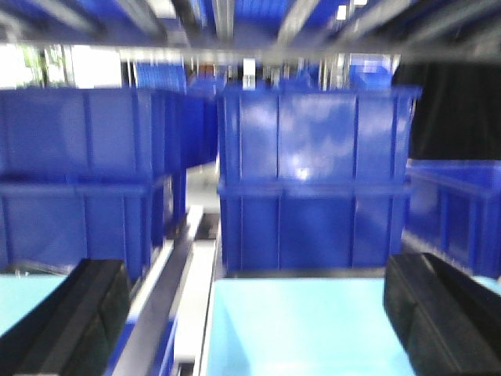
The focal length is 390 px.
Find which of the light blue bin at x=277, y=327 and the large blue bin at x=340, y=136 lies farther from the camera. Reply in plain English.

The large blue bin.

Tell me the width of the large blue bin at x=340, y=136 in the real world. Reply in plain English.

Around 156 mm across.

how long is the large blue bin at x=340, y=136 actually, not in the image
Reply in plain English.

Roughly 325 mm at its longest.

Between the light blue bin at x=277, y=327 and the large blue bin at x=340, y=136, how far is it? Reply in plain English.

About 355 mm, straight-line.

